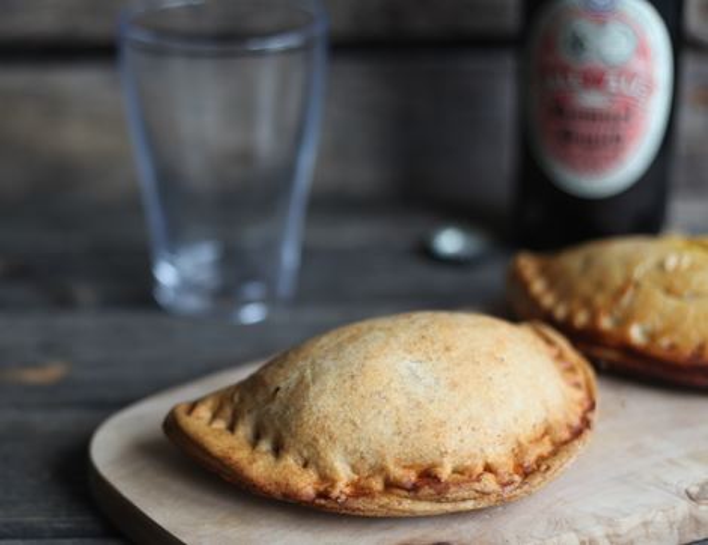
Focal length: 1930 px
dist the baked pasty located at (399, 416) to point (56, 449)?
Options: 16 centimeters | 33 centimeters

16 centimeters

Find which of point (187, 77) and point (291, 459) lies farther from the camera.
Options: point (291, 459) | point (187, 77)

point (187, 77)

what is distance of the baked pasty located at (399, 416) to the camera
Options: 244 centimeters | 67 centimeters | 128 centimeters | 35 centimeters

67 centimeters

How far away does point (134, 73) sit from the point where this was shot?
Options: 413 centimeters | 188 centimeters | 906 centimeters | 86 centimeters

86 centimeters

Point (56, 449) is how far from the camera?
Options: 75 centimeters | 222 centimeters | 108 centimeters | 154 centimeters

75 centimeters

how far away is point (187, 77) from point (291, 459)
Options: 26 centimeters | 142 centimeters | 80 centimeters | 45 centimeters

26 centimeters

